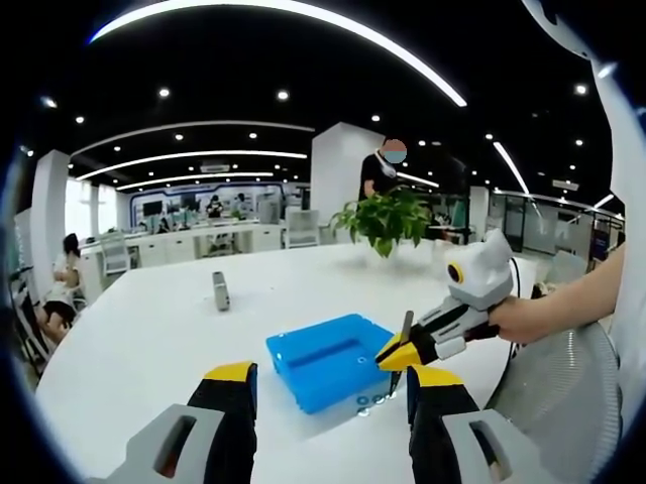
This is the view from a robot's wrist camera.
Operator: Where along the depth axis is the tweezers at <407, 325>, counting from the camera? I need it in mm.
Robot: 220 mm
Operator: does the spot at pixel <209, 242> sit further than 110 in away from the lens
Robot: yep
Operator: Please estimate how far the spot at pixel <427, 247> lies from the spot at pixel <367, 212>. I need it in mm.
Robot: 841 mm
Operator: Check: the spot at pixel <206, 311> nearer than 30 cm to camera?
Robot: nope
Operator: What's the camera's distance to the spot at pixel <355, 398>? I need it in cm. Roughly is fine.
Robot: 24 cm
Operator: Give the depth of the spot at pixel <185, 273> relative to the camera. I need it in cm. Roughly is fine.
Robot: 72 cm
